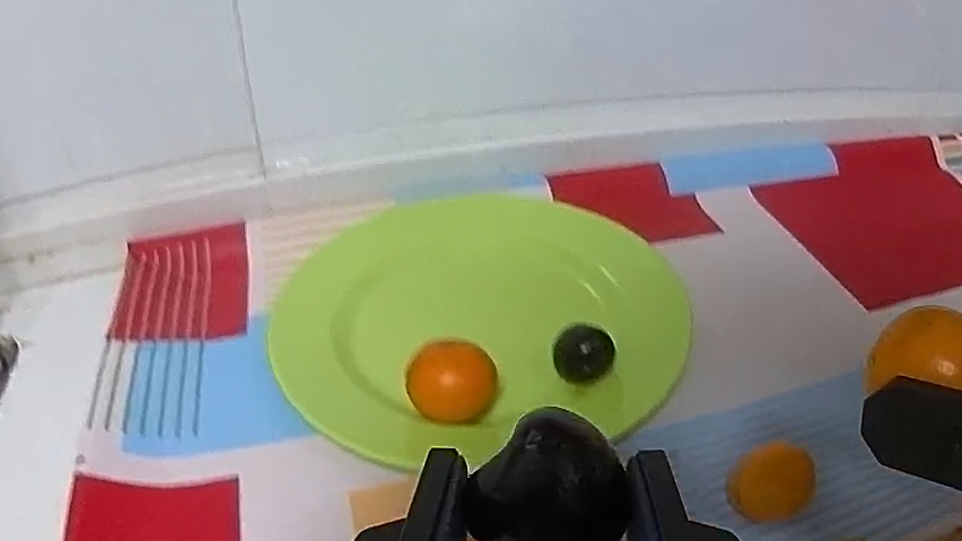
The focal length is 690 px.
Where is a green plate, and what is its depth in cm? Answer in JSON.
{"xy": [374, 296], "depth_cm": 37.9}
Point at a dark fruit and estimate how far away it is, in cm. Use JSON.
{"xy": [549, 507], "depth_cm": 10.7}
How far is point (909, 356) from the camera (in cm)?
13.0
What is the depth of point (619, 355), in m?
0.341
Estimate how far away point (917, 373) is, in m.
0.127
